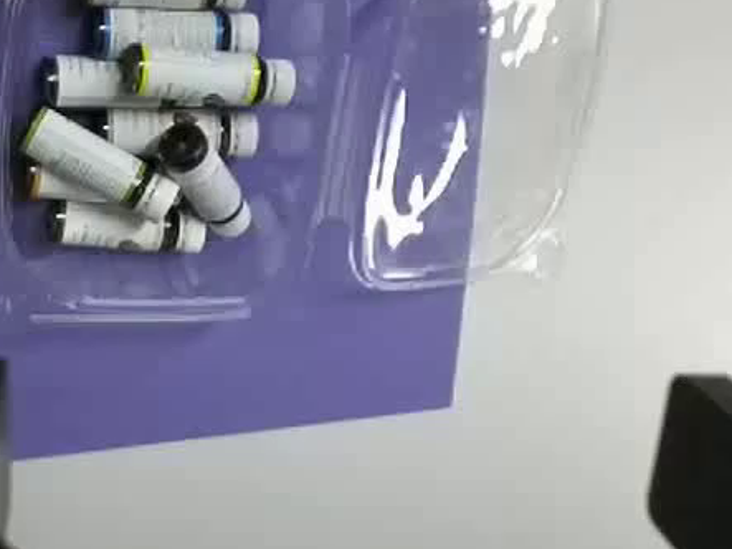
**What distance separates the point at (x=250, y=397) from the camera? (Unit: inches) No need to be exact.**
27 inches.

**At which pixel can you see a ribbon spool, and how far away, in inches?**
I don't see the ribbon spool anywhere in the frame.

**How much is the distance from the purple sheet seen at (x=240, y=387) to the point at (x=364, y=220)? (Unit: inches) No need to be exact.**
5 inches.

